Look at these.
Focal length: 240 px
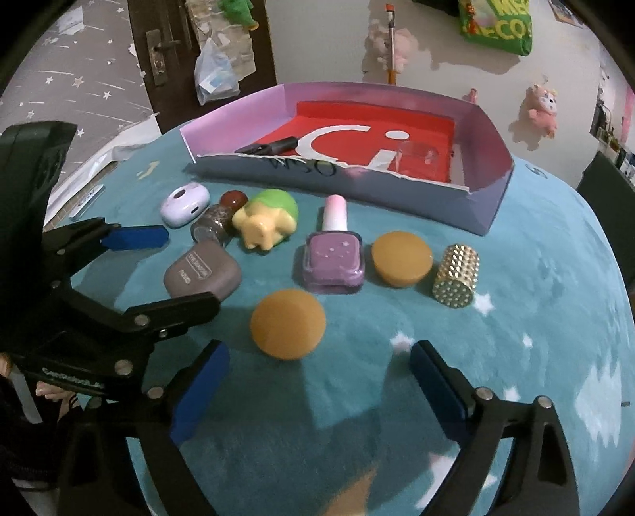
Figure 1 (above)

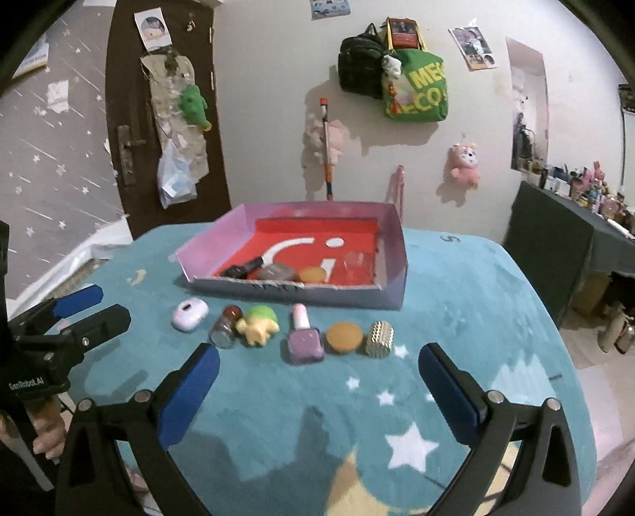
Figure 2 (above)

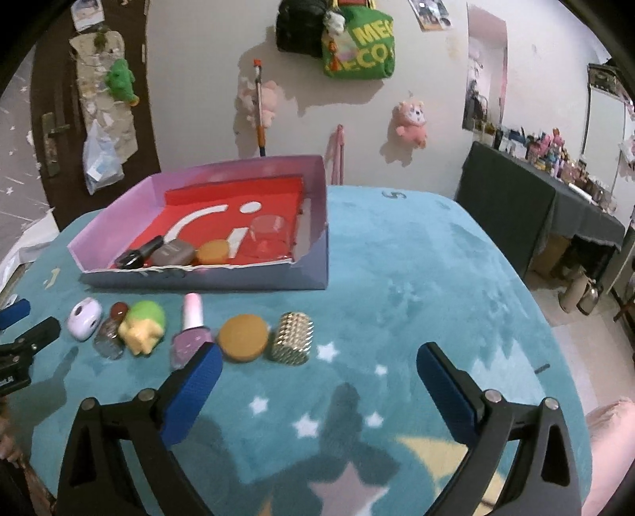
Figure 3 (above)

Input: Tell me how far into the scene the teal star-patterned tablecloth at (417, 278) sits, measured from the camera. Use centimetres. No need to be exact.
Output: 23
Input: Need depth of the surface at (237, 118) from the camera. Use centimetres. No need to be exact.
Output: 102
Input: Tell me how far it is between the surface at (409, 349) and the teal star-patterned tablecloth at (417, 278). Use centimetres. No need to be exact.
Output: 9
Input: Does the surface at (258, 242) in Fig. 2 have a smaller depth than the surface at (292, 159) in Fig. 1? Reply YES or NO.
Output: NO.
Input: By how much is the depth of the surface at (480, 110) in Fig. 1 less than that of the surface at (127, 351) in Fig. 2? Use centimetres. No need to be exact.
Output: 4
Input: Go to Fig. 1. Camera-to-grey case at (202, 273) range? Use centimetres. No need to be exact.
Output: 14
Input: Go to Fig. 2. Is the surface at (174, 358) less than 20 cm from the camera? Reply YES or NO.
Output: NO.
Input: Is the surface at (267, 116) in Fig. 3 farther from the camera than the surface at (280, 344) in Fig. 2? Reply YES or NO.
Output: YES.
